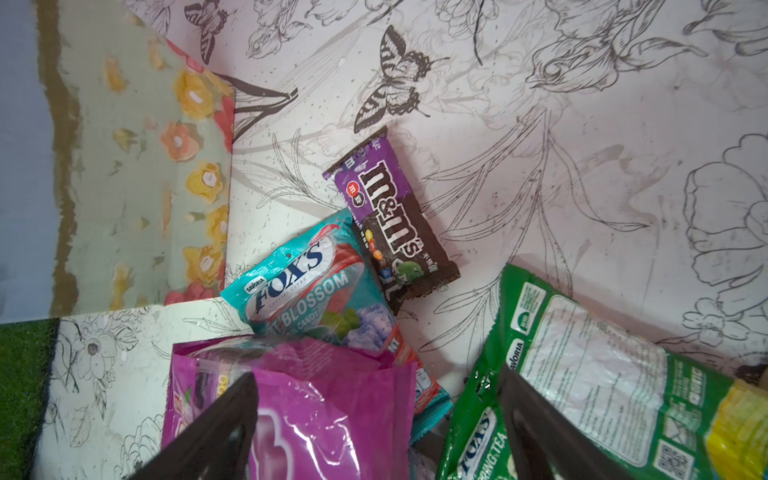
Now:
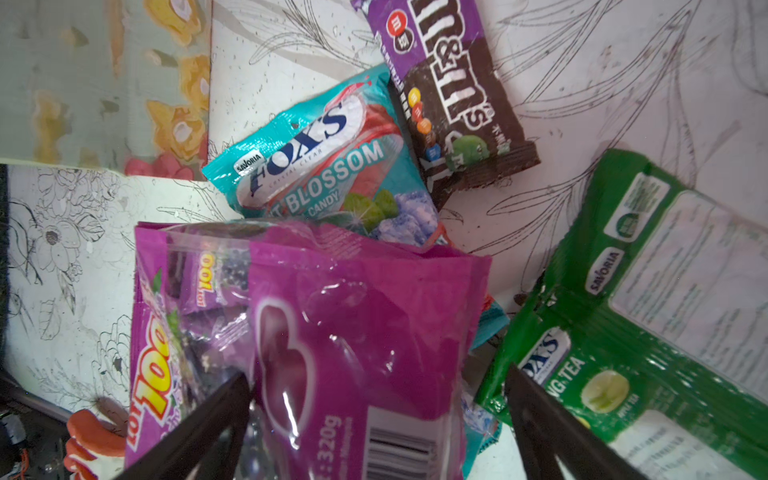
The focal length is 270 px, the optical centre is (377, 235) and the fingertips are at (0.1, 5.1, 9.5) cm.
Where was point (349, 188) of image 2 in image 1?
[325, 307]
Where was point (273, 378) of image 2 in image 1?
[264, 469]
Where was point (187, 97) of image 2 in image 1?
[211, 237]
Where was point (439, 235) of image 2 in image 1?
[392, 338]
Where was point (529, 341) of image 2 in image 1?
[473, 419]
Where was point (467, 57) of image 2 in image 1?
[401, 207]
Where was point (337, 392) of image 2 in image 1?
[305, 479]
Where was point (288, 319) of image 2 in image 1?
[274, 423]
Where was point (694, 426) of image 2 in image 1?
out of view
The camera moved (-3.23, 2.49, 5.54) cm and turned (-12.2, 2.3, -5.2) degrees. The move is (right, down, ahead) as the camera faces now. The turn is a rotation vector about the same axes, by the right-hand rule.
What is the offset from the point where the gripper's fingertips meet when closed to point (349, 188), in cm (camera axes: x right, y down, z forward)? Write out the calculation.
In image 1: (325, 307)
Lens distortion: small, but non-square pixels can throw off triangulation
Depth ≈ 13.9 cm
Right of the camera = (x − centre x) × depth ÷ focal length = (349 − 377) × 13.9 ÷ 270 = -1.4 cm
Down from the camera = (y − centre y) × depth ÷ focal length = (188 − 235) × 13.9 ÷ 270 = -2.4 cm
Offset = (right, down, depth) − fingertips = (-1.4, -2.4, 13.9) − (0.1, 5.1, 9.5) = (-1.5, -7.5, 4.4) cm
Would closing now pinch that exact spot? no
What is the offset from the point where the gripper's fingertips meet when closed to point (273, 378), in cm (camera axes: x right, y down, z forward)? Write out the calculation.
In image 1: (264, 469)
Lens distortion: small
Without the rotation = (264, 469) rotated by (12.2, -2.3, 5.2) degrees = (252, 376)
Parallax in x = 252 − 273 = -21 px
Pixels from centre = 252 − 377 = -125 px
Depth = (focal length × move right − pixels from centre × move ahead) ÷ parallax = (270 × (-3.23) − (-125) × 5.54) ÷ (-21) = (-872.1 − (-692.5)) ÷ (-21) = -179.6 ÷ (-21) = 8.6 cm
Right of the camera ≈ -3.3 cm
Down from the camera ≈ 4.2 cm
Offset = (right, down, depth) − fingertips = (-3.3, 4.2, 8.6) − (0.1, 5.1, 9.5) = (-3.4, -0.9, -0.9) cm
Would closing now pinch that exact spot? maybe
